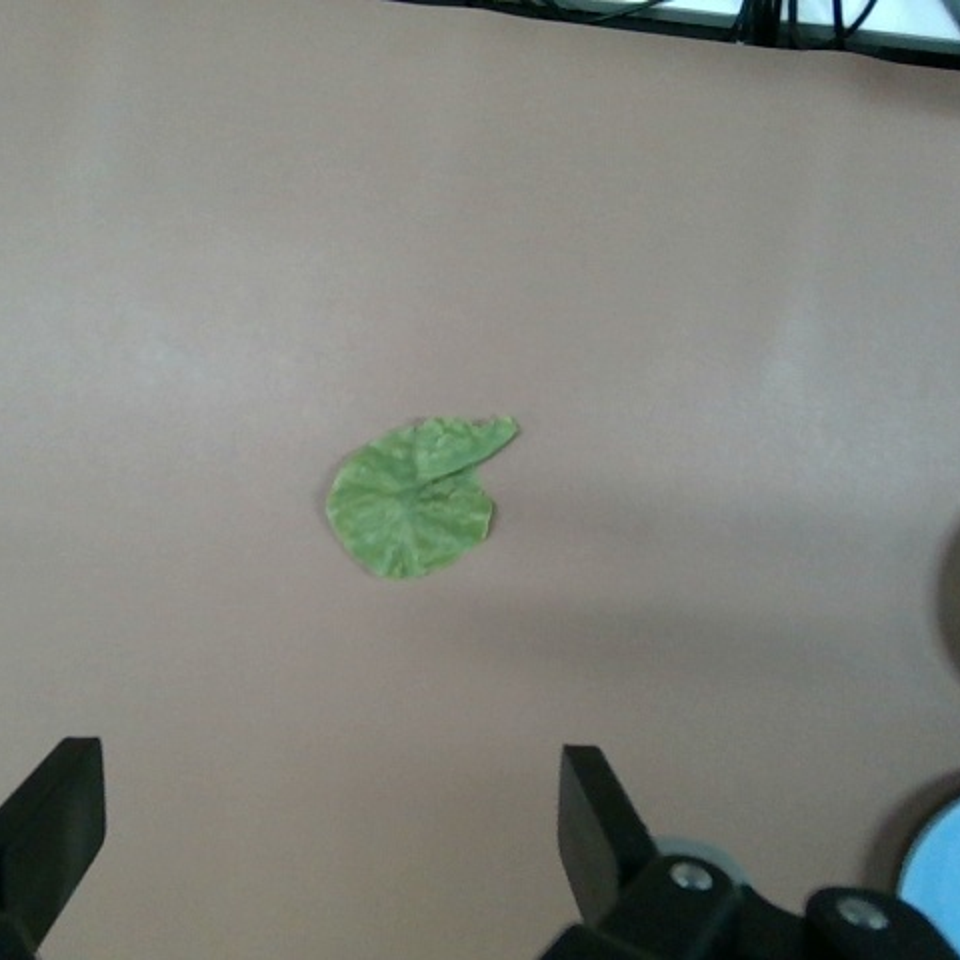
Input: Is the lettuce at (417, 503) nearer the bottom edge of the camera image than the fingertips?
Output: no
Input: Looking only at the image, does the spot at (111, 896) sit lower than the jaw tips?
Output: yes
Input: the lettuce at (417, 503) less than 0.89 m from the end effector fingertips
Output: yes
